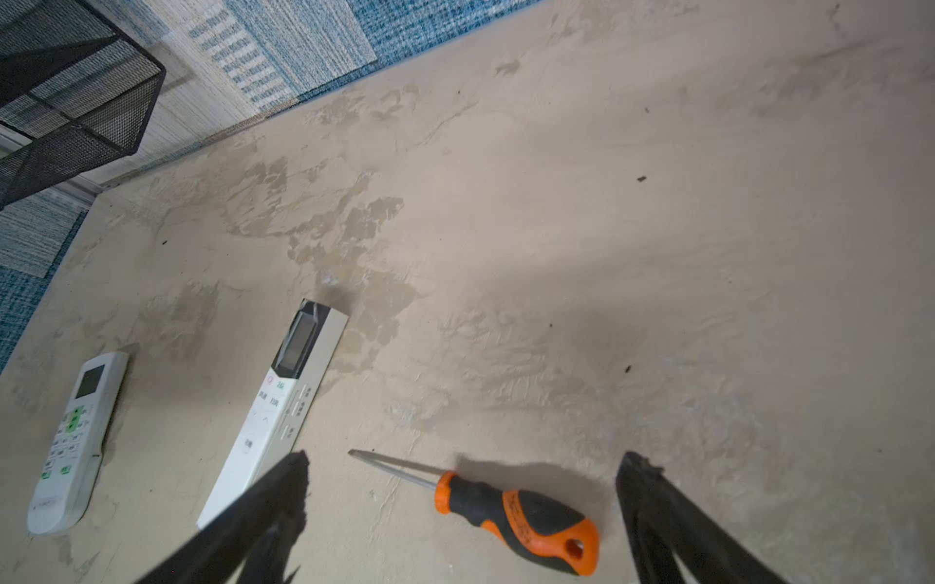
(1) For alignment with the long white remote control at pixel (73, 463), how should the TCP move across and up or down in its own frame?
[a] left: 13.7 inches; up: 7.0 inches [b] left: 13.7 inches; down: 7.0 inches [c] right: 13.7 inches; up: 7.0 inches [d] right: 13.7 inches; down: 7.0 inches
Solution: b
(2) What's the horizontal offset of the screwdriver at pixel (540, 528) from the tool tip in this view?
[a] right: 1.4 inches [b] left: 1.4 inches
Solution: a
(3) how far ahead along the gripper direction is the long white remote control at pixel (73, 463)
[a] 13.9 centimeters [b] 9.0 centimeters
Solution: a
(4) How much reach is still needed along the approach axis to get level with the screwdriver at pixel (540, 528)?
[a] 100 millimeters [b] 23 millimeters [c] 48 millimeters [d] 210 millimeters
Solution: b
